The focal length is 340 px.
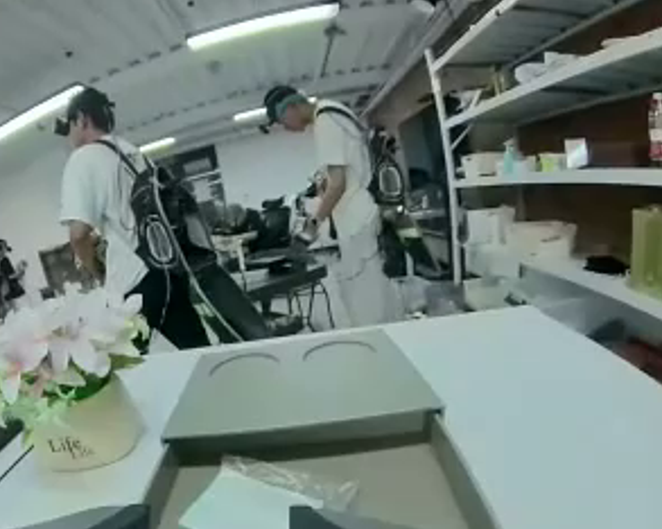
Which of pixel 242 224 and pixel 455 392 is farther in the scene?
pixel 242 224

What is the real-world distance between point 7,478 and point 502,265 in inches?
133.31

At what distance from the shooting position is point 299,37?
3.672m

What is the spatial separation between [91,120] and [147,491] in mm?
1371

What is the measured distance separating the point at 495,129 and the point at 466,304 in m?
1.265

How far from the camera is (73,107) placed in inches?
41.30

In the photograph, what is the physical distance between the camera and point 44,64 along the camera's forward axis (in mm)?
2222

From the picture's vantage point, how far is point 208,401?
0.294m

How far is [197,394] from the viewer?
30.6cm

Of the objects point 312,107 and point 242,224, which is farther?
point 242,224

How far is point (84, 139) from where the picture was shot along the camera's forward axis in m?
1.065

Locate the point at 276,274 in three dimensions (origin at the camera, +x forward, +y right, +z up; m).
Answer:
(1.868, -0.288, -0.051)

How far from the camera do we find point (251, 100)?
5.137m

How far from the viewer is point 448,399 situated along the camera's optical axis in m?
0.362

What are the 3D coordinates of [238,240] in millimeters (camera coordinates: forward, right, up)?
(3689, -987, 280)

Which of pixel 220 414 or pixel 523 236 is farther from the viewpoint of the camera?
pixel 523 236

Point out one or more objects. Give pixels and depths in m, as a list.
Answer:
- small package [249, 518]: 0.193 m
- container [396, 487]: 0.233 m

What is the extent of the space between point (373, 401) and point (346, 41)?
15.360 ft
